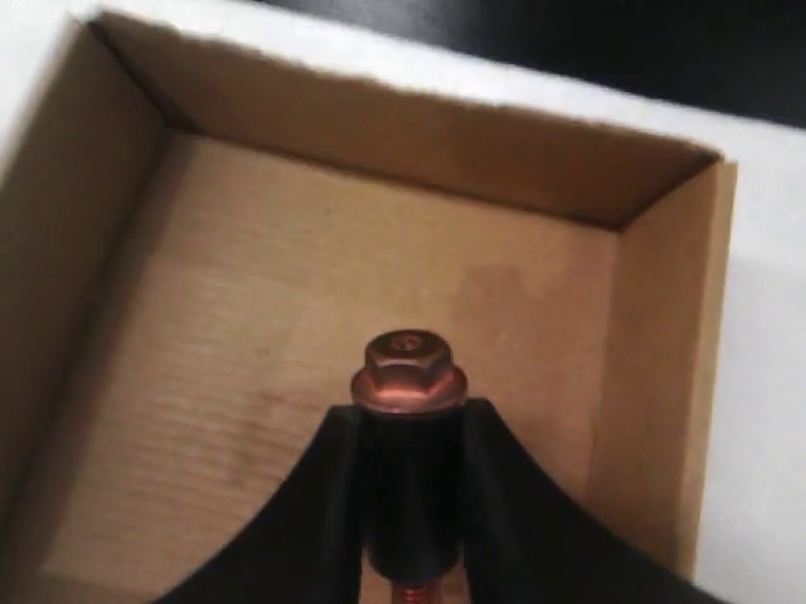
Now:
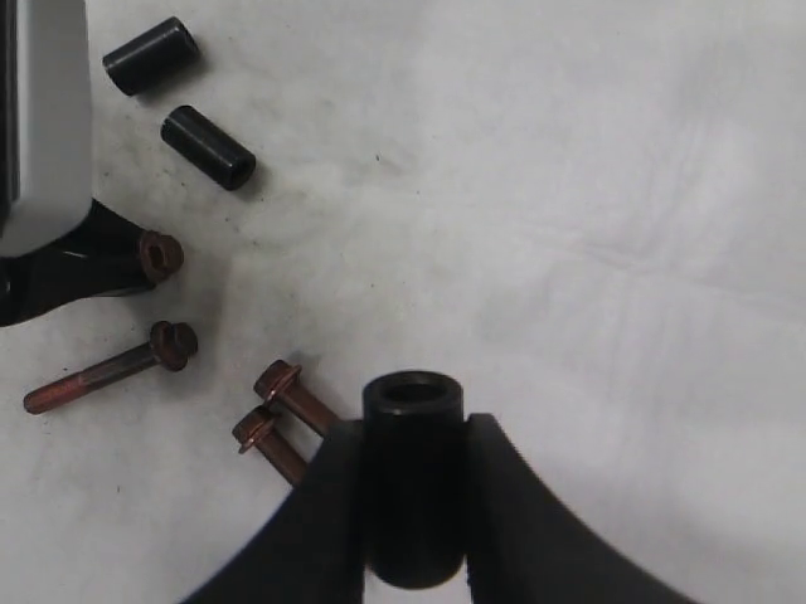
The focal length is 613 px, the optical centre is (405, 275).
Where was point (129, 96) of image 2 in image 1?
out of view
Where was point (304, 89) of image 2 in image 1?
out of view
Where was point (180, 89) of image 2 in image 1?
out of view
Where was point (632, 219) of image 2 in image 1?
out of view
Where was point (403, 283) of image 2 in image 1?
out of view
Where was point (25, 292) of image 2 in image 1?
moved
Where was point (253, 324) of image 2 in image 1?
out of view
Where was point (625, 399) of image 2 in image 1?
out of view
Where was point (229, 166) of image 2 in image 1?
out of view
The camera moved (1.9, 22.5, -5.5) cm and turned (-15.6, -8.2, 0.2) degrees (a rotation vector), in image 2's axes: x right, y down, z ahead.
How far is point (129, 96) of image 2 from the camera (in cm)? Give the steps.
In image 1: out of view, so can't triangulate
Depth ≈ 24.9 cm
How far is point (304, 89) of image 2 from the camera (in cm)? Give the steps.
In image 1: out of view, so can't triangulate
Depth ≈ 24.4 cm
